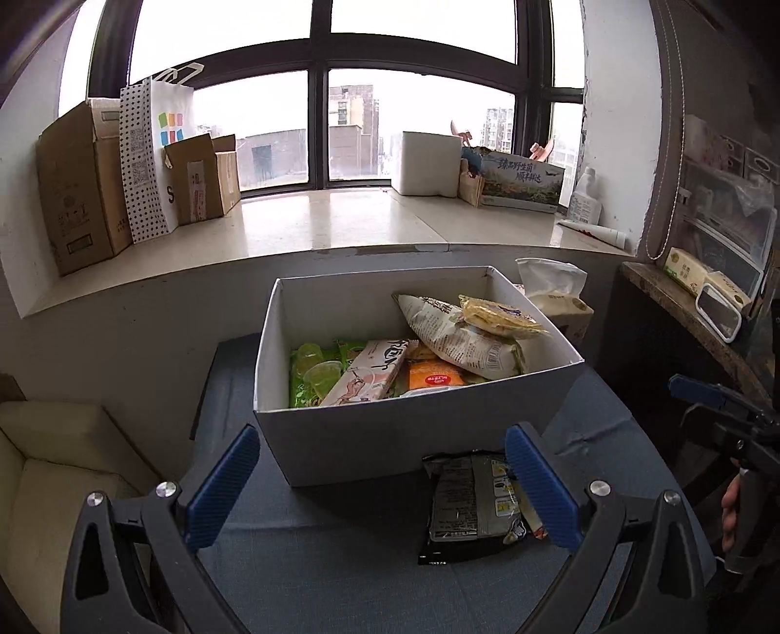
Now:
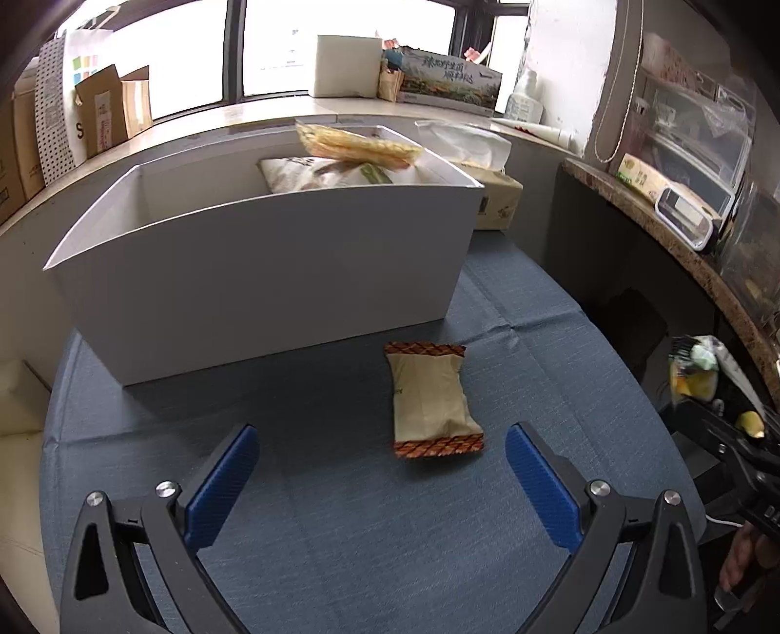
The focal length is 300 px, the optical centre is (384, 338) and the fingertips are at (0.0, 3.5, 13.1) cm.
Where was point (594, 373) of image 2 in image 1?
[637, 469]
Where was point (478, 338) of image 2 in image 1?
[562, 451]
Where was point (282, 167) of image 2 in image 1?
[421, 307]
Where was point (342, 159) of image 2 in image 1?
[491, 332]
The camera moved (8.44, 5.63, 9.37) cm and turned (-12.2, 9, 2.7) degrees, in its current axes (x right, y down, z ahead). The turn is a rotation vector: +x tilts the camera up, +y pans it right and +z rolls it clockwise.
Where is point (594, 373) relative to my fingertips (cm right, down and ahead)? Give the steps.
Match in image 1: (637, 469)
Lens distortion: too large to triangulate
Depth ~ 23.1 cm
Right of the camera ~ 19.7 cm
Down from the camera ~ 3.3 cm
Offset = (right, down, depth) - fingertips = (19.7, 3.3, 23.1) - (0.0, 3.5, 13.1) = (19.7, -0.2, 10.0) cm
If I closed now, would that point be between the fingertips? no
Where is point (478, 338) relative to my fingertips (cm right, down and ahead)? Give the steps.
Match in image 1: (562, 451)
Lens distortion: too large to triangulate
Depth ~ 24.4 cm
Right of the camera ~ 7.9 cm
Down from the camera ~ 0.0 cm
Offset = (right, down, depth) - fingertips = (7.9, 0.0, 24.4) - (0.0, 3.5, 13.1) = (7.9, -3.5, 11.3) cm
If I closed now, would that point be between the fingertips? no
